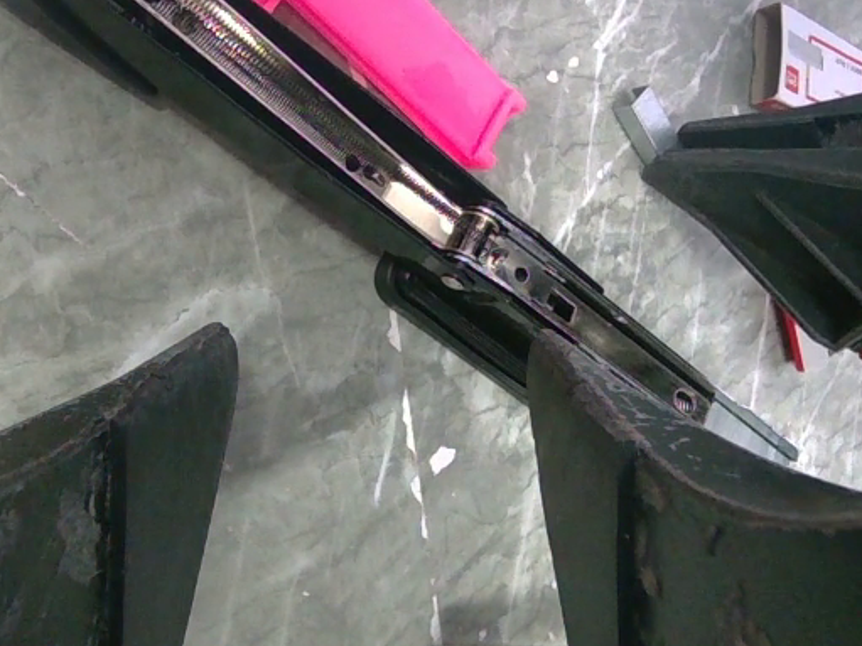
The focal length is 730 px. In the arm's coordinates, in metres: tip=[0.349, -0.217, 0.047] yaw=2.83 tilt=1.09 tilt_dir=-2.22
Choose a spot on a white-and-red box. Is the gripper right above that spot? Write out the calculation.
White-and-red box: pixel (812, 66)
Where the gripper would land: (303, 340)
Error right in the image ≈ 0.206 m
Error up in the image ≈ 0.108 m
Image right, in the arm's axes = (cos(yaw), sin(yaw)) = (cos(2.83), sin(2.83)) = (-0.952, 0.307)
Image up, in the arm's axes = (-sin(yaw), cos(yaw)) = (-0.307, -0.952)
Move = error right × image right + error up × image up = 0.206 × (-0.952, 0.307) + 0.108 × (-0.307, -0.952) = (-0.229, -0.040) m
Goal = tip + move = (0.349, -0.217) + (-0.229, -0.040) = (0.120, -0.257) m
Distance to move = √((-0.229)² + (-0.040)²) = 0.232 m
Lined up (within 0.02 m)? 0.232 ≥ 0.02, so no
